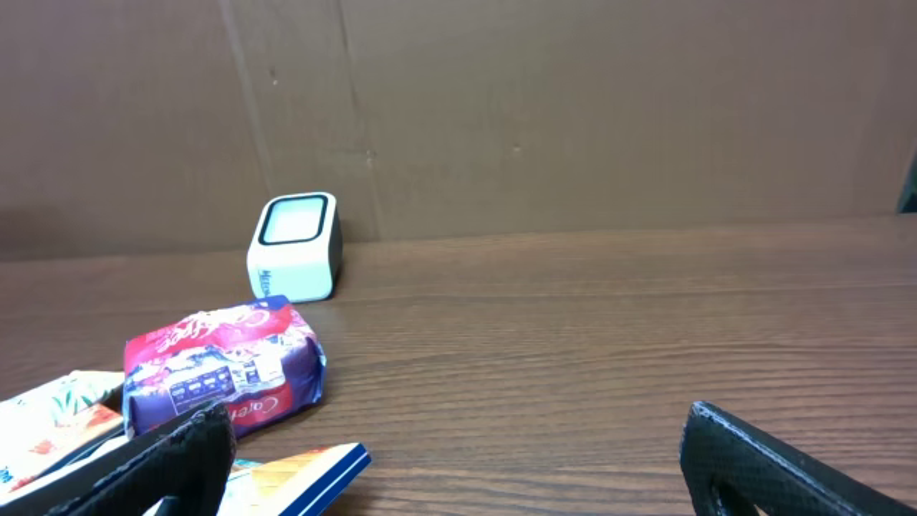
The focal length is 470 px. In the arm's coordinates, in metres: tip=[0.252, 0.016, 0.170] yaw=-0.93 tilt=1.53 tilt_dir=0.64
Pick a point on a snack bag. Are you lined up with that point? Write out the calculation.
Snack bag: at (237, 356)
Going straight down, the gripper lands: below the image
Gap right in the image ≈ -0.164 m
Gap up in the image ≈ 0.190 m
Image right, in the arm's axes = (cos(yaw), sin(yaw)) = (cos(-0.93), sin(-0.93)) = (0.598, -0.802)
Image up, in the arm's axes = (-sin(yaw), cos(yaw)) = (0.802, 0.598)
Move = gap right * image right + gap up * image up = -0.164 * (0.598, -0.802) + 0.190 * (0.802, 0.598) = (0.054, 0.245) m
Target = tip + move = (0.252, 0.016) + (0.054, 0.245) = (0.306, 0.261) m
Length of the move = sqrt(0.054^2 + 0.245^2) = 0.251 m
Lined up (within 0.02 m)? 0.251 >= 0.02, so no
